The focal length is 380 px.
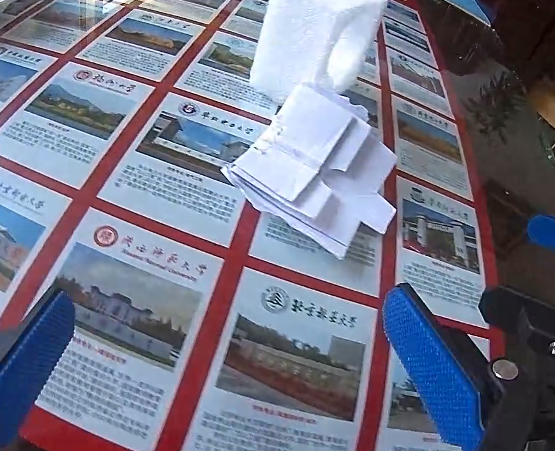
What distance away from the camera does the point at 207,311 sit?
163 millimetres

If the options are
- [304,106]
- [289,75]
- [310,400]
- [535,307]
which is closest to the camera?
[535,307]

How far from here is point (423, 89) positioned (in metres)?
0.34

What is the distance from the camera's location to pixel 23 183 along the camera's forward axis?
0.543 feet

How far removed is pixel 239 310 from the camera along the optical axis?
0.17 m

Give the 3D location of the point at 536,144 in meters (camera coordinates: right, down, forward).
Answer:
(0.313, -0.084, 0.374)

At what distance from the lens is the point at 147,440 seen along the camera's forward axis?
12.5cm

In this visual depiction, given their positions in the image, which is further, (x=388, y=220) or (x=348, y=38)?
(x=348, y=38)

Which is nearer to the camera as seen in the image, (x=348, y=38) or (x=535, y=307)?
(x=535, y=307)

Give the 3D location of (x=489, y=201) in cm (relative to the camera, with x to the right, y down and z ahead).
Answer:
(17.1, -1.4, 27.3)

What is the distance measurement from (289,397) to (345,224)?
96 millimetres

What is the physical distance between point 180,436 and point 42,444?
5.5cm

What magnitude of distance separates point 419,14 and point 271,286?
0.54 metres

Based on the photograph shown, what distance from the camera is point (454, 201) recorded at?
0.26 m

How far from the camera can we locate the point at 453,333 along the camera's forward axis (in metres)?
0.09

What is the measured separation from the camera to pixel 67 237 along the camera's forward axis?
0.16 metres

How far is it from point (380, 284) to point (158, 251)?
0.376 ft
